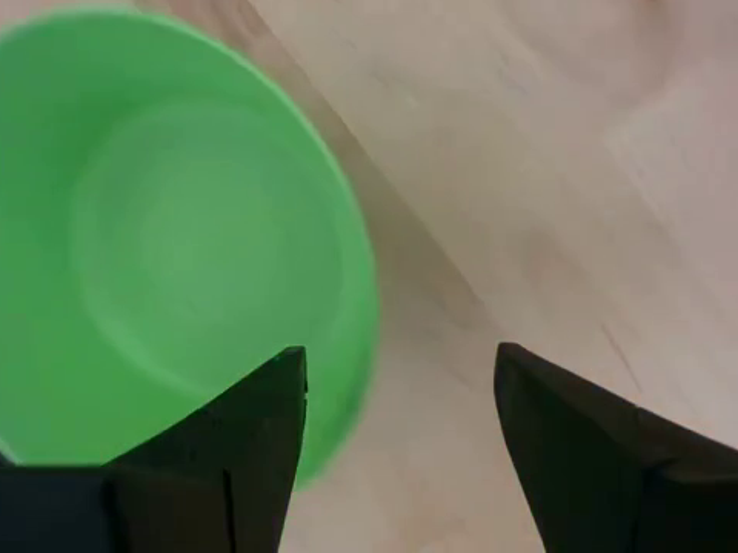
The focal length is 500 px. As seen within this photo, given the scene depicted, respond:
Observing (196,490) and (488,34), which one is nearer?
(196,490)

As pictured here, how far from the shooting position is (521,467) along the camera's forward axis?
93 millimetres

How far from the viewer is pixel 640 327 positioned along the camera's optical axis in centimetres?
13.0

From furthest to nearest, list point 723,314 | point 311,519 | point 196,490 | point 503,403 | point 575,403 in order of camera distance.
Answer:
point 311,519 → point 723,314 → point 503,403 → point 575,403 → point 196,490

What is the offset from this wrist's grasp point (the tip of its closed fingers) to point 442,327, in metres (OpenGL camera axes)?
(0.015, 0.004, -0.032)

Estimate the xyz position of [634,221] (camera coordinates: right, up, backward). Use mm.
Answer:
(66, 14, -124)

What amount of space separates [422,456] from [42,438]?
0.109 metres

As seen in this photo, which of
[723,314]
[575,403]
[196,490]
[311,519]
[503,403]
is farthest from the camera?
[311,519]

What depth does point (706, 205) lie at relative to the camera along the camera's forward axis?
0.394 ft

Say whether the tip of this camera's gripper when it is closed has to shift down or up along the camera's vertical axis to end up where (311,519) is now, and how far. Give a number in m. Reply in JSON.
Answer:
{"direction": "down", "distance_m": 0.065}

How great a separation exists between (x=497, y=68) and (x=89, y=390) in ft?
0.478

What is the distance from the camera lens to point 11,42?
4.09 inches

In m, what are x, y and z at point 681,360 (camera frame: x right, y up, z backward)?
(0.080, -0.022, -0.130)

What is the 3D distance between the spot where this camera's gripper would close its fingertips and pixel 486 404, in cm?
4.8

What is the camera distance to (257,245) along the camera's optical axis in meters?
0.142

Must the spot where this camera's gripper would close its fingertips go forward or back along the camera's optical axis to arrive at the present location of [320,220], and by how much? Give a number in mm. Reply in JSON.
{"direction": "forward", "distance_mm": 27}

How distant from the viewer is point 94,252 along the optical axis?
148 millimetres

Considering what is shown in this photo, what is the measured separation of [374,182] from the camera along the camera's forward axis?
5.34 inches

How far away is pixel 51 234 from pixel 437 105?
0.383ft

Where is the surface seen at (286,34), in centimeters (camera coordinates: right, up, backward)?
(-2.2, 6.5, -13.2)

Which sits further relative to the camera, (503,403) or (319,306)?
(319,306)

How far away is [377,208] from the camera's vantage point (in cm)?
13.7

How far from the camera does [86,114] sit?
128 millimetres

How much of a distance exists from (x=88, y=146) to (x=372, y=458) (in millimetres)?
126

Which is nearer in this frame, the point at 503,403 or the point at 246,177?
the point at 503,403

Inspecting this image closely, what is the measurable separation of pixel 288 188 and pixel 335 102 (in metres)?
0.027

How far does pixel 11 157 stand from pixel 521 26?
13.4 centimetres
